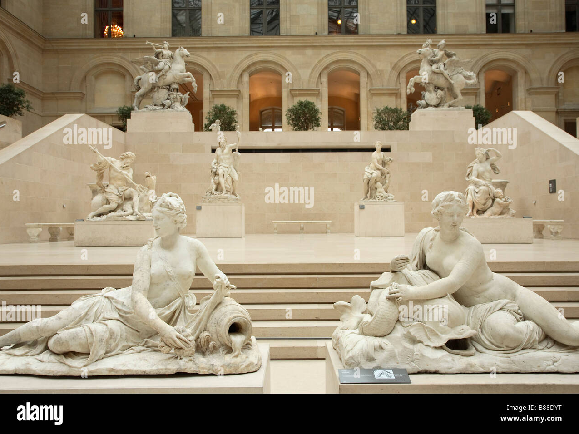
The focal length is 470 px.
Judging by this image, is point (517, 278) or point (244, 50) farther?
point (244, 50)

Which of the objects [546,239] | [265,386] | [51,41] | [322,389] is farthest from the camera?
[51,41]

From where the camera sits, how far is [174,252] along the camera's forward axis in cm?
338

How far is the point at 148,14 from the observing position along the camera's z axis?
85.3 feet

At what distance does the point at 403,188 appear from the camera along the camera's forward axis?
641 inches

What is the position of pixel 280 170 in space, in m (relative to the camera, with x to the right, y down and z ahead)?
(-0.30, -1.66, 16.48)

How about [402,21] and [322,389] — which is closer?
[322,389]

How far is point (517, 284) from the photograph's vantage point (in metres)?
3.32

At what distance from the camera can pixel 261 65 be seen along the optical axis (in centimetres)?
2573

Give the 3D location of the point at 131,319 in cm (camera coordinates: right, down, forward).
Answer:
(-110, 71, 325)

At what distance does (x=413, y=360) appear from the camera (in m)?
3.04

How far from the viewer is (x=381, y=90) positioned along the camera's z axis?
82.2ft

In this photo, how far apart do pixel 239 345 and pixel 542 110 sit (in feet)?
86.3

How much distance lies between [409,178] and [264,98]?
641 inches

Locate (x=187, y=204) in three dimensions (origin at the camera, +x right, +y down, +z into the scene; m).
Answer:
(-3.54, -0.45, 16.17)

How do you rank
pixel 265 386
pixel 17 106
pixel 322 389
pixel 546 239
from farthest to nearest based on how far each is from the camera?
pixel 17 106
pixel 546 239
pixel 322 389
pixel 265 386

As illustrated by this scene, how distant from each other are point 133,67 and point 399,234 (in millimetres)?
18724

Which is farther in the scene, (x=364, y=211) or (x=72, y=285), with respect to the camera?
(x=364, y=211)

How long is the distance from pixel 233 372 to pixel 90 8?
2847cm

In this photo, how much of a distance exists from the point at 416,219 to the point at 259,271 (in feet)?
35.6

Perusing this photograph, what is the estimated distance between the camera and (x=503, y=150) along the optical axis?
16.1 meters

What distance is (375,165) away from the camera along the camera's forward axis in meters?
13.5

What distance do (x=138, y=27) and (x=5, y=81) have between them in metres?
7.51
